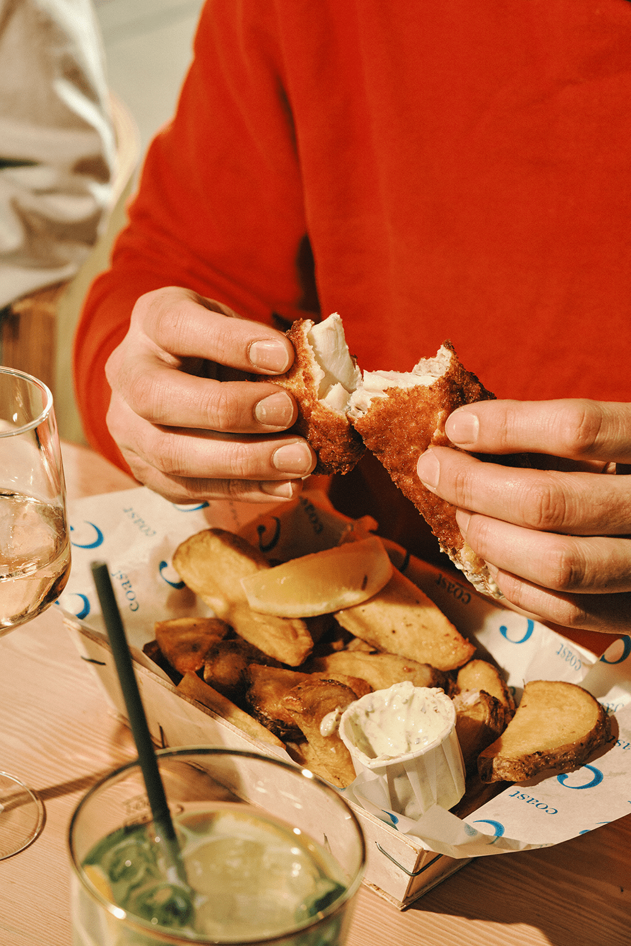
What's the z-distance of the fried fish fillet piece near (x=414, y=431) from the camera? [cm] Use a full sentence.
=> Seen from the camera, the fried fish fillet piece near (x=414, y=431) lies at a depth of 50.3 cm.
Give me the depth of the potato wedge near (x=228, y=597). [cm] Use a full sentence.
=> The range from the camera to the potato wedge near (x=228, y=597) is 55.1 cm.
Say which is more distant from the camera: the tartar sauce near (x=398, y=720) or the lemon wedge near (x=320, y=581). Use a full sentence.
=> From the camera's viewpoint, the farther of the tartar sauce near (x=398, y=720) and the lemon wedge near (x=320, y=581) is the lemon wedge.
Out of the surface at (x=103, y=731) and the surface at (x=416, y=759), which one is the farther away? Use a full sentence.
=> When the surface at (x=103, y=731) and the surface at (x=416, y=759) are compared by camera distance, the farther is the surface at (x=103, y=731).
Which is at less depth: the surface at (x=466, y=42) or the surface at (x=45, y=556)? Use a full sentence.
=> Of the surface at (x=466, y=42) and the surface at (x=45, y=556), the camera is closer to the surface at (x=45, y=556).
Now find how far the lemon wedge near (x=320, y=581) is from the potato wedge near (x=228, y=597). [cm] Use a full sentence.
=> Measured point to point, the potato wedge near (x=228, y=597) and the lemon wedge near (x=320, y=581) are 4.8 cm apart.
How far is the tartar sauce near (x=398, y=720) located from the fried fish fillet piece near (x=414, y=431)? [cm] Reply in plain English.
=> Straight-line distance, the tartar sauce near (x=398, y=720) to the fried fish fillet piece near (x=414, y=431): 13.1 cm.
